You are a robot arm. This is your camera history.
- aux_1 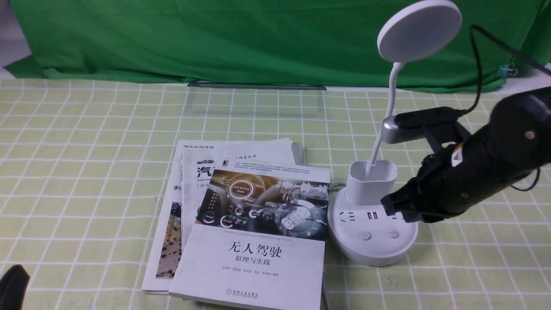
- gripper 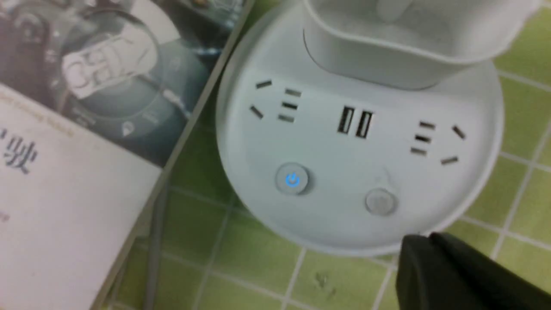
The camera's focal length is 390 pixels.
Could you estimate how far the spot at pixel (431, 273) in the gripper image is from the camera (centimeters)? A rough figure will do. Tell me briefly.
Roughly 9 cm.
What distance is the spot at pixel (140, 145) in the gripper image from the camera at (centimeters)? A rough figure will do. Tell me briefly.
It's 19 cm away.
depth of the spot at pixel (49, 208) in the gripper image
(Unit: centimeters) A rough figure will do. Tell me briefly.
That's 19 cm.
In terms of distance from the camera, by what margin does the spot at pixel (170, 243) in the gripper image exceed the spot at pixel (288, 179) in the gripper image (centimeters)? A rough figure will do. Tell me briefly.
The spot at pixel (170, 243) in the gripper image is 4 cm farther back.
